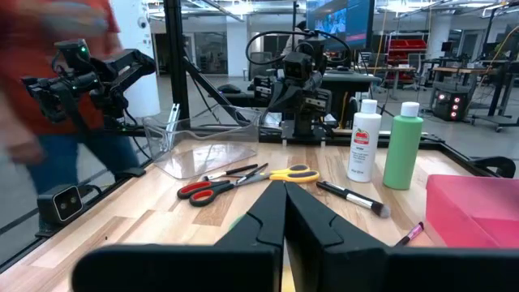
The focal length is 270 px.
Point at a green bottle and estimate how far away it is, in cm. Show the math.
Pixel: (406, 130)
Edges: (396, 188), (411, 102)
Apparent size = sqrt((411 - 396)**2 + (188 - 102)**2) = 87 px
Actual size ~ 16.5 cm
Depth = focal length * actual size / apparent size = 270 * 16.5 / 87 = 51.2 cm
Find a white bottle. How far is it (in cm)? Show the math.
Pixel: (366, 118)
Edges: (359, 182), (370, 100)
Apparent size = sqrt((370 - 359)**2 + (182 - 100)**2) = 83 px
Actual size ~ 16.6 cm
Depth = focal length * actual size / apparent size = 270 * 16.6 / 83 = 54.0 cm
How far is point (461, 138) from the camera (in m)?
3.585
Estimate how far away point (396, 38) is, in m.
4.316
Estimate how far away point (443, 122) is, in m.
4.491
